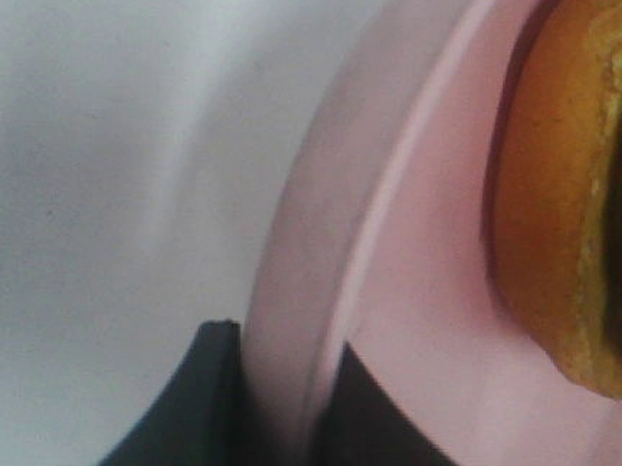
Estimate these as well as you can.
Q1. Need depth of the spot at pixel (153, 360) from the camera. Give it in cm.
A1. 18.7 cm

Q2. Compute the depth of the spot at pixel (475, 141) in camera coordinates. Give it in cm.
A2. 14.1 cm

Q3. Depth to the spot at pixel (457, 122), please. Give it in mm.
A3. 135 mm

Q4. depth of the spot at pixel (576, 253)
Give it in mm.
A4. 139 mm

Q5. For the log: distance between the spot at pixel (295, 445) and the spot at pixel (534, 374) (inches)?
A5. 4.0 in

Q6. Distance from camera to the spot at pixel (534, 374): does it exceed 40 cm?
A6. no

